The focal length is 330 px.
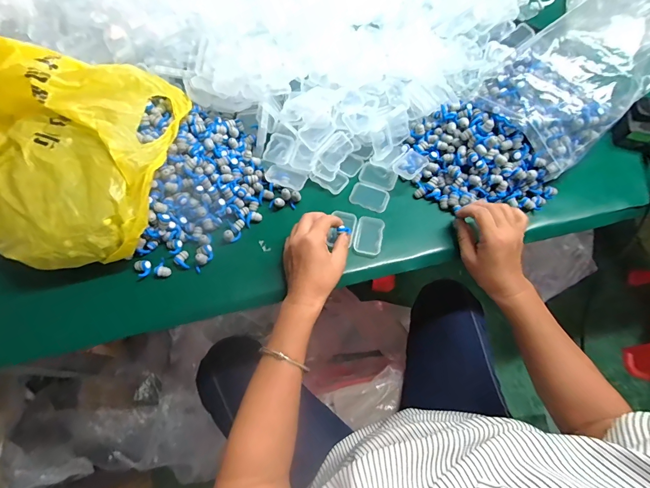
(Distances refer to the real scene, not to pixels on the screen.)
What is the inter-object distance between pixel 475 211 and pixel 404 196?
0.120 metres

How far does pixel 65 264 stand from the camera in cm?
40.6

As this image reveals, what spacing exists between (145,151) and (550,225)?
21.98 inches

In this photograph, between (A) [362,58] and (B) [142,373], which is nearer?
(A) [362,58]

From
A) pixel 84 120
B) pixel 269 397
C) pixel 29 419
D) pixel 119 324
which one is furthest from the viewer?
pixel 29 419

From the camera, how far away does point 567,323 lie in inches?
52.80

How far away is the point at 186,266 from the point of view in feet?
1.456

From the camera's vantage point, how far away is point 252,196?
47.8 centimetres

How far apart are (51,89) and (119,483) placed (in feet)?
2.958

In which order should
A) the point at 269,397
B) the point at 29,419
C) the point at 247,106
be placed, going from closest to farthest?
the point at 269,397
the point at 247,106
the point at 29,419

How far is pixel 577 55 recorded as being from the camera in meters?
0.488

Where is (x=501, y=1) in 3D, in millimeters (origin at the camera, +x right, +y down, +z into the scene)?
(319, -437, 601)

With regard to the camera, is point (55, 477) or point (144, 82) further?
point (55, 477)

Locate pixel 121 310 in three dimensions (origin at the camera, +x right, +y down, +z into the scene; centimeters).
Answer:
(-26.7, 8.7, 43.8)

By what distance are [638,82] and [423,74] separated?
0.297m

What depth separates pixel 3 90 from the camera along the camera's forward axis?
1.443 feet

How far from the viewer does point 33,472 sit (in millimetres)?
519

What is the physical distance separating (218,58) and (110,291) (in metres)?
0.359

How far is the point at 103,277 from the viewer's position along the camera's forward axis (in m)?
0.441

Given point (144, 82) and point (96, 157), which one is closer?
point (96, 157)

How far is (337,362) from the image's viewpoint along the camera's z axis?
806 mm

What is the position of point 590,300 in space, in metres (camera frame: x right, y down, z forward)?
(1.002, 0.214, 1.257)

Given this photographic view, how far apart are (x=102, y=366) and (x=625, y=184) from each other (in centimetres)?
98.1
